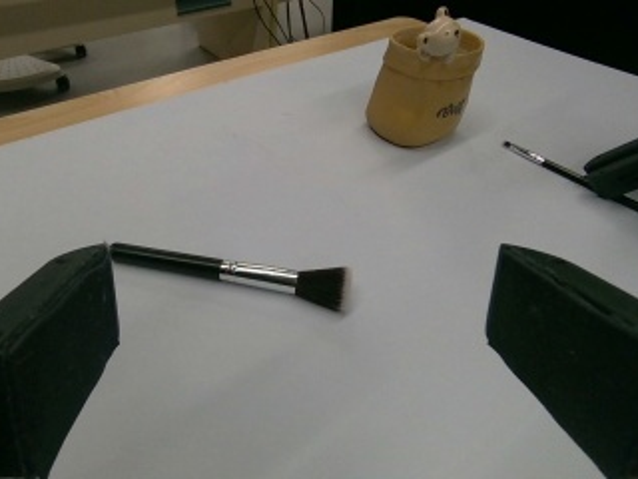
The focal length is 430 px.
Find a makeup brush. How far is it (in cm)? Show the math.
Location: (318, 284)
Opposite edges: (152, 268), (344, 289)
Apparent span = sqrt((344 - 152)^2 + (289 - 268)^2) = 193 px
Actual span ≈ 11.7 cm
Depth = focal length * actual span / apparent span = 430 * 11.7 / 193 = 26.1 cm
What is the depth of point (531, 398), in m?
0.210
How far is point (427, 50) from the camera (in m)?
0.314
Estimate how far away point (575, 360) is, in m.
0.070
